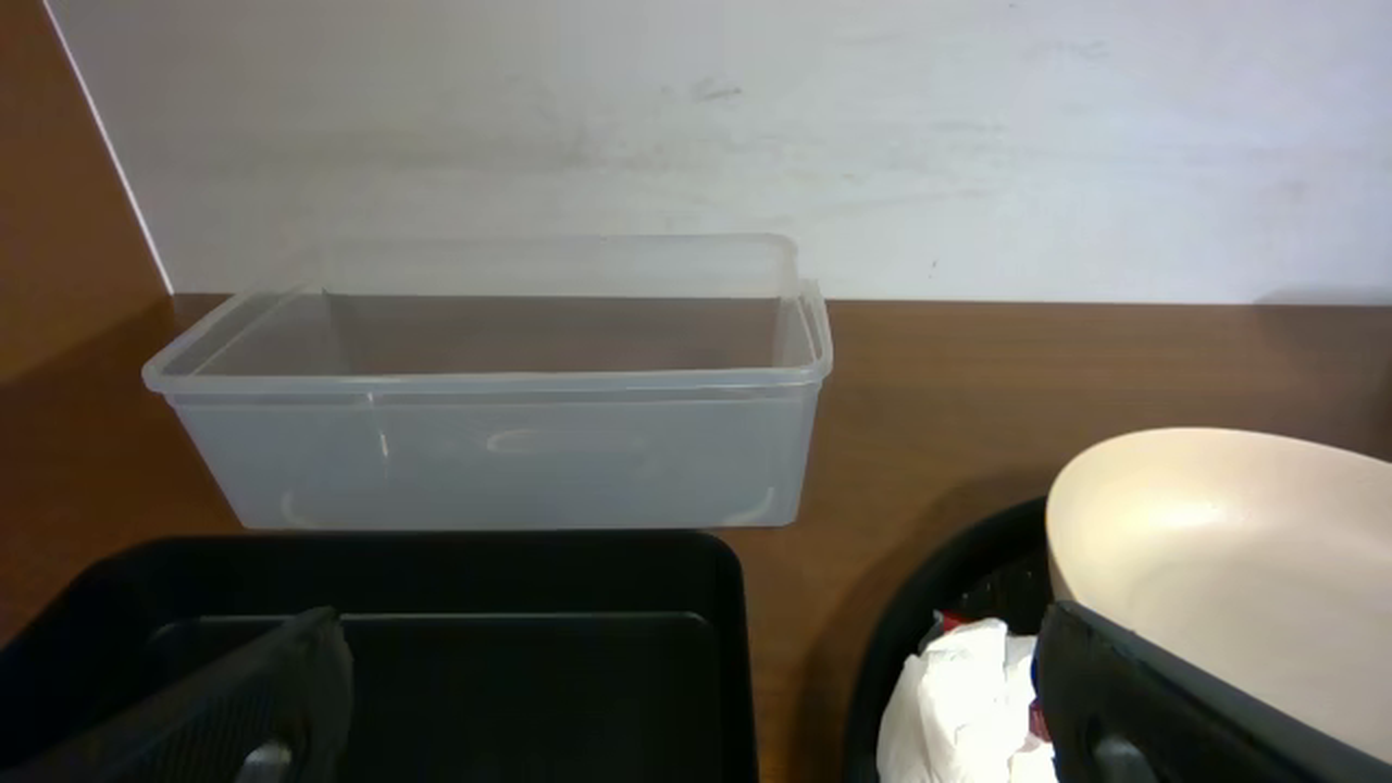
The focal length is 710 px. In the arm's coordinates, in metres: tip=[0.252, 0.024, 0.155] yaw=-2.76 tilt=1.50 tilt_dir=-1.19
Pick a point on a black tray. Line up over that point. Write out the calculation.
Black tray: at (549, 644)
Where the gripper would land: below the image
Offset right in the image: about -0.064 m
Offset up in the image: about 0.139 m
Image right, in the arm's axes = (cos(yaw), sin(yaw)) = (cos(-2.76), sin(-2.76)) = (-0.928, -0.372)
Image up, in the arm's axes = (-sin(yaw), cos(yaw)) = (0.372, -0.928)
Move = offset right * image right + offset up * image up = -0.064 * (-0.928, -0.372) + 0.139 * (0.372, -0.928) = (0.111, -0.105) m
Target = tip + move = (0.252, 0.024) + (0.111, -0.105) = (0.363, -0.081) m
Distance to move = sqrt(0.111^2 + (-0.105)^2) = 0.153 m
Lined up before moving (within 0.02 m)? 0.153 >= 0.02, so no
